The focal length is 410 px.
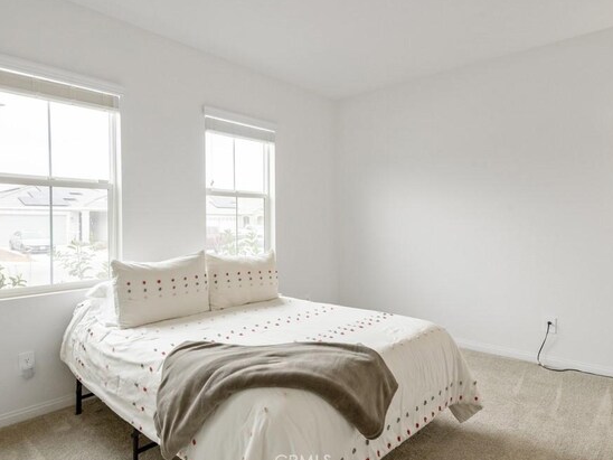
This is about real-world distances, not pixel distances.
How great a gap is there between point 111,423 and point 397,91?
12.6 feet

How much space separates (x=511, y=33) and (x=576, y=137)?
0.96 meters

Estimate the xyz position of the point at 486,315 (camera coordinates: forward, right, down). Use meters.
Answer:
(3.79, 1.61, 0.77)

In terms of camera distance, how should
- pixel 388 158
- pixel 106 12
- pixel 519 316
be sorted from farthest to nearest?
pixel 388 158 > pixel 519 316 > pixel 106 12

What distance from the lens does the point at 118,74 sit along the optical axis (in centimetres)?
281

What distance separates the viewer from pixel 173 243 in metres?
3.12

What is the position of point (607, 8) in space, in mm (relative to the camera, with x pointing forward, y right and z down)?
(2879, 2021, -1489)

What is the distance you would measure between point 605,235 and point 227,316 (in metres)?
2.88

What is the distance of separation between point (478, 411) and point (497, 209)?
1940 millimetres

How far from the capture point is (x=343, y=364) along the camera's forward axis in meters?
1.64

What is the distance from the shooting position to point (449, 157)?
3981mm

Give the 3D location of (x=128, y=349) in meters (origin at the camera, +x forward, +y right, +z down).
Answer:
(2.00, -0.89, 0.59)

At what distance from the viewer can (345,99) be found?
185 inches

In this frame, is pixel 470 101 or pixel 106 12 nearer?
pixel 106 12

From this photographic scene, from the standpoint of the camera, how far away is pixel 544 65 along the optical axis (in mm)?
3450

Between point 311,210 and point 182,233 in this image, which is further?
point 311,210

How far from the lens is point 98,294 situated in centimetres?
259

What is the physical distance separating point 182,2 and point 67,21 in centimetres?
74

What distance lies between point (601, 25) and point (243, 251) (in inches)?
129

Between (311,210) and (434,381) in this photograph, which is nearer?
(434,381)

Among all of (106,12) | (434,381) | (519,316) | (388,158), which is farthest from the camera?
(388,158)

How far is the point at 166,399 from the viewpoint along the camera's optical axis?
1.63 metres

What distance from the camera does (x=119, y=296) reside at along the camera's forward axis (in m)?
2.33
